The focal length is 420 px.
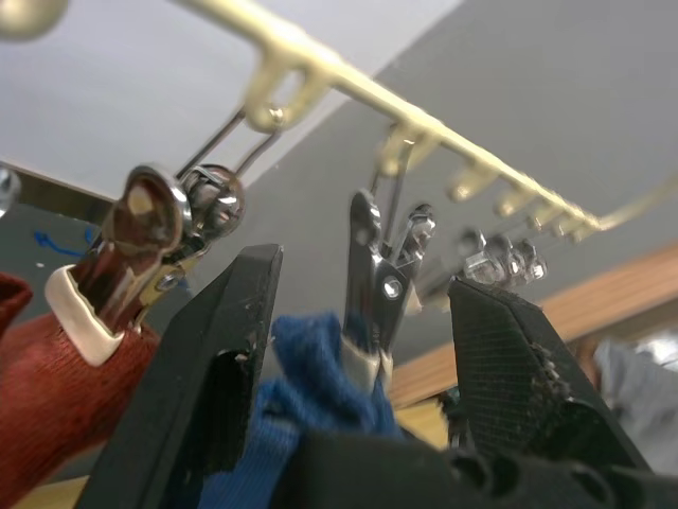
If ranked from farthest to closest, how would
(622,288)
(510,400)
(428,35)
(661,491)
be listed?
(428,35), (622,288), (510,400), (661,491)

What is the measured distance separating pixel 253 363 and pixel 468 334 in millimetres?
50

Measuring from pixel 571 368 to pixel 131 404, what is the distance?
68 millimetres

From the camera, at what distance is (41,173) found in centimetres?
80.7

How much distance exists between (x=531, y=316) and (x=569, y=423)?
22mm

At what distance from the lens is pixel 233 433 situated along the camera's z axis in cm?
6.6

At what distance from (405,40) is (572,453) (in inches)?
36.62

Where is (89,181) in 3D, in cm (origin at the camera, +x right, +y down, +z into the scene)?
(-52.2, -14.9, 85.6)

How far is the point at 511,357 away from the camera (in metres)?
0.075

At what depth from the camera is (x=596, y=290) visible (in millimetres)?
441

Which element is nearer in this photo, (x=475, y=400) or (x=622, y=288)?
(x=475, y=400)

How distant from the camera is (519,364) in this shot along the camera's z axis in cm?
7.2

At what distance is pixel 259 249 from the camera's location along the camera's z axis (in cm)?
9.4

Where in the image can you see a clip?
[372, 277]

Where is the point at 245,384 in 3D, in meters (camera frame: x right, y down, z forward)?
(-0.015, 0.020, 0.064)

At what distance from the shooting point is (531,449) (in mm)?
66

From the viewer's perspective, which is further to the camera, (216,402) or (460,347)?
(460,347)

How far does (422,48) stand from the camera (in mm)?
803
